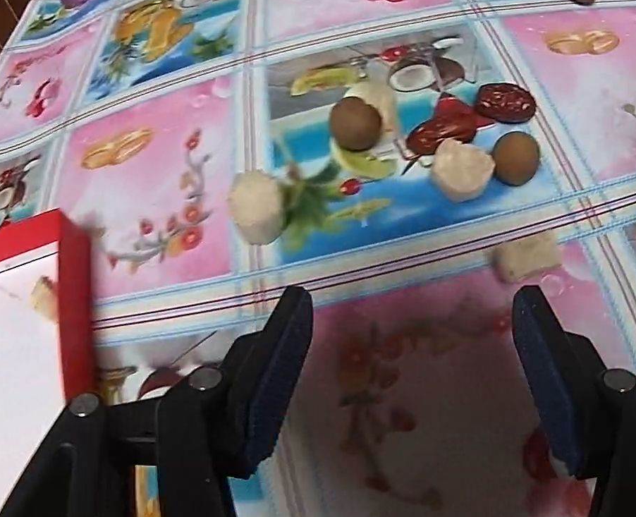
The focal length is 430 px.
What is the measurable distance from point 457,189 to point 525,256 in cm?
4.2

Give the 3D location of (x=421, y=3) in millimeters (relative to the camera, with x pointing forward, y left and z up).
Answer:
(237, -61, 162)

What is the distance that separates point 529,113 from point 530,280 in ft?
0.268

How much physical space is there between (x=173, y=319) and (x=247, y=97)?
126 millimetres

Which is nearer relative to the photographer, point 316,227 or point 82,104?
point 316,227

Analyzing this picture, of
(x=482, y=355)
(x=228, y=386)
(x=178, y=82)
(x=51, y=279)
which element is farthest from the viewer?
(x=178, y=82)

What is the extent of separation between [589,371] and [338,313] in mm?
105

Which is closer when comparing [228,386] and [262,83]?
[228,386]

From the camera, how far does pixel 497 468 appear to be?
131 millimetres

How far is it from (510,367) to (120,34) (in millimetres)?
360

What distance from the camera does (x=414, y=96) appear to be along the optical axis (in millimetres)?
206

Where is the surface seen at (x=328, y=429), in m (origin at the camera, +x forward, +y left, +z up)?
(0.152, -0.001, -0.063)

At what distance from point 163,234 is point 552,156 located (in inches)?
7.46

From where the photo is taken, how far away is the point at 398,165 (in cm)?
19.1

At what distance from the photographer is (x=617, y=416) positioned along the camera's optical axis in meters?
0.062

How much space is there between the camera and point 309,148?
206 mm

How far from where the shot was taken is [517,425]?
0.135 m

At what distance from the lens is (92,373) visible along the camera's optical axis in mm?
176

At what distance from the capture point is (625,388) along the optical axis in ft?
0.216

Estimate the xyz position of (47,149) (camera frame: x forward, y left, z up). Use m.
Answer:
(0.259, 0.197, 0.065)

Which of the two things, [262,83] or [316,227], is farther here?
[262,83]

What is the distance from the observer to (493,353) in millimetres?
148

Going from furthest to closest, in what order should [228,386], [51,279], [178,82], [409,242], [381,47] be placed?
[178,82]
[381,47]
[51,279]
[409,242]
[228,386]
